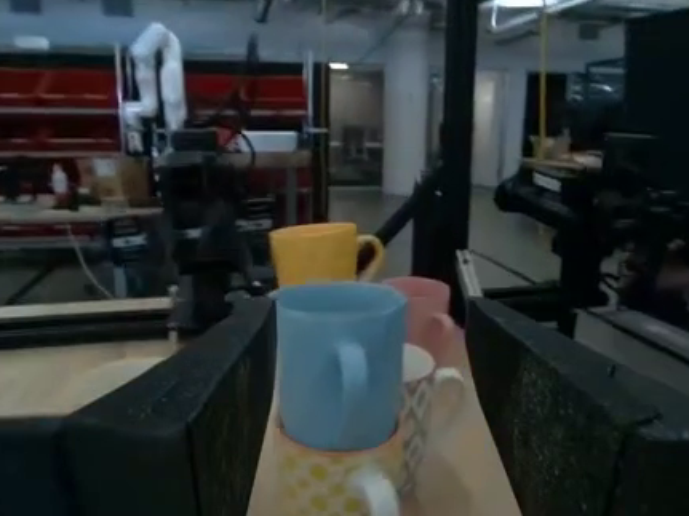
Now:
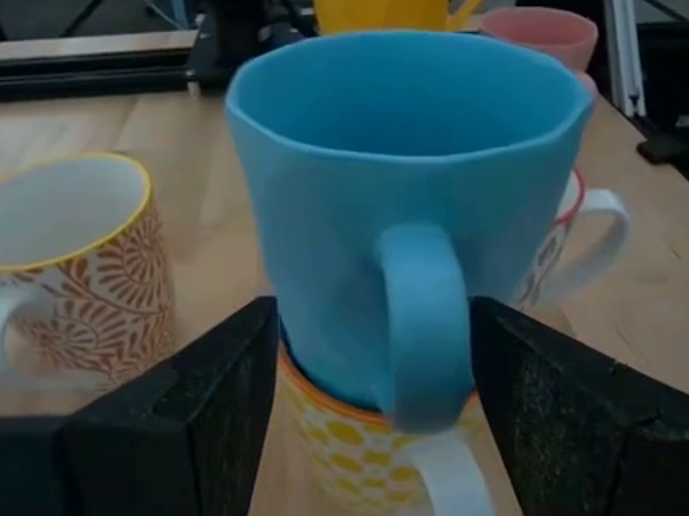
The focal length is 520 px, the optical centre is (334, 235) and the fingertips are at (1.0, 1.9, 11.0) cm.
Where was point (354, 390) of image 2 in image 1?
[323, 442]
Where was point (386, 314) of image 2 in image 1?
[340, 379]
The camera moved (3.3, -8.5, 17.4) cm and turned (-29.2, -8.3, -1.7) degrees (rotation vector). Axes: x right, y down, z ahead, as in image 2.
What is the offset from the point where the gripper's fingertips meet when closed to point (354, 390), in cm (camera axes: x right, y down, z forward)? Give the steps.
Match in image 1: (323, 442)
Lens distortion: small
With the camera's turn undone = (323, 442) rotated by (29.2, 8.3, 1.7) degrees = (397, 167)
Disparity in y = 167 − 390 = -223 px
Pixels from centre = 167 − 235 = -68 px
Depth = (focal length × move down − pixels from centre × move ahead) / disparity = (520 × (-8.5) − (-68) × 17.4) / (-223) = (-4420 − (-1183.2)) / (-223) = -3236.8 / (-223) = 14.5 cm
Right of the camera = (x − centre x) × depth / focal length = (354 − 334) × 14.5 / 520 = 0.6 cm
Down from the camera = (y − centre y) × depth / focal length = (390 − 235) × 14.5 / 520 = 4.3 cm
From the fingertips = (right, down, depth) − fingertips = (0.6, 4.3, 14.5) − (1.0, 1.9, 11.0) = (-0.4, 2.4, 3.5) cm
Would the fingertips close on that exact spot? no
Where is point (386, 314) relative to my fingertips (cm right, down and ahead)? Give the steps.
Match in image 1: (340, 379)
Lens distortion: small
With the camera's turn undone = (340, 379) rotated by (29.2, 8.3, 1.7) degrees = (417, 109)
Disparity in y = 109 − 314 = -205 px
Pixels from centre = 109 − 235 = -126 px
Depth = (focal length × move down − pixels from centre × move ahead) / disparity = (520 × (-8.5) − (-126) × 17.4) / (-205) = (-4420 − (-2192.4)) / (-205) = -2227.6 / (-205) = 10.9 cm
Right of the camera = (x − centre x) × depth / focal length = (386 − 334) × 10.9 / 520 = 1.1 cm
Down from the camera = (y − centre y) × depth / focal length = (314 − 235) × 10.9 / 520 = 1.7 cm
From the fingertips = (right, down, depth) − fingertips = (1.1, 1.7, 10.9) − (1.0, 1.9, 11.0) = (0.1, -0.2, -0.1) cm
Would the fingertips close on that exact spot? yes
